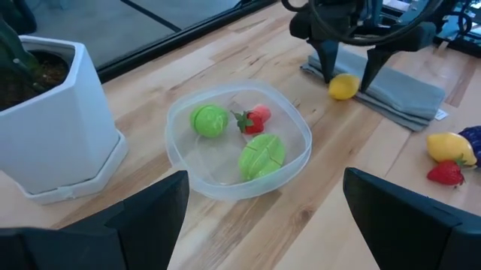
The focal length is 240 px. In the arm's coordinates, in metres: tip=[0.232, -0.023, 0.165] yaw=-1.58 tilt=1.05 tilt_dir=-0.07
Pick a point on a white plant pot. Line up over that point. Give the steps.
White plant pot: pixel (64, 143)
Where the gripper would land: (236, 269)
Error right in the picture ≈ -0.178 m
Error up in the picture ≈ 0.092 m
Picture right, in the arm's axes = (cos(yaw), sin(yaw)) = (cos(-1.58), sin(-1.58)) = (-0.009, -1.000)
Picture up, in the arm's axes = (-sin(yaw), cos(yaw)) = (1.000, -0.009)
Move = error right * picture right + error up * picture up = -0.178 * (-0.009, -1.000) + 0.092 * (1.000, -0.009) = (0.094, 0.177) m
Target = tip + move = (0.232, -0.023) + (0.094, 0.177) = (0.326, 0.154) m
Distance to move = sqrt(0.094^2 + 0.177^2) = 0.200 m
Lined up before the move (within 0.02 m)? 0.200 >= 0.02, so no
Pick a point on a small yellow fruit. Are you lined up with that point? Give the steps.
Small yellow fruit: pixel (344, 82)
Where the gripper would land: (236, 269)
Error right in the picture ≈ 0.173 m
Error up in the picture ≈ 0.272 m
Picture right, in the arm's axes = (cos(yaw), sin(yaw)) = (cos(-1.58), sin(-1.58)) = (-0.009, -1.000)
Picture up, in the arm's axes = (-sin(yaw), cos(yaw)) = (1.000, -0.009)
Move = error right * picture right + error up * picture up = 0.173 * (-0.009, -1.000) + 0.272 * (1.000, -0.009) = (0.270, -0.175) m
Target = tip + move = (0.232, -0.023) + (0.270, -0.175) = (0.502, -0.198) m
Distance to move = sqrt(0.270^2 + (-0.175)^2) = 0.322 m
Lined up (within 0.02 m)? 0.322 >= 0.02, so no
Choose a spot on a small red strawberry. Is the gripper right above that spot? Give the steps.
Small red strawberry: pixel (445, 175)
Where the gripper would land: (236, 269)
Error right in the picture ≈ 0.267 m
Error up in the picture ≈ 0.106 m
Picture right, in the arm's axes = (cos(yaw), sin(yaw)) = (cos(-1.58), sin(-1.58)) = (-0.009, -1.000)
Picture up, in the arm's axes = (-sin(yaw), cos(yaw)) = (1.000, -0.009)
Move = error right * picture right + error up * picture up = 0.267 * (-0.009, -1.000) + 0.106 * (1.000, -0.009) = (0.104, -0.268) m
Target = tip + move = (0.232, -0.023) + (0.104, -0.268) = (0.336, -0.291) m
Distance to move = sqrt(0.104^2 + (-0.268)^2) = 0.287 m
Lined up (within 0.02 m)? 0.287 >= 0.02, so no
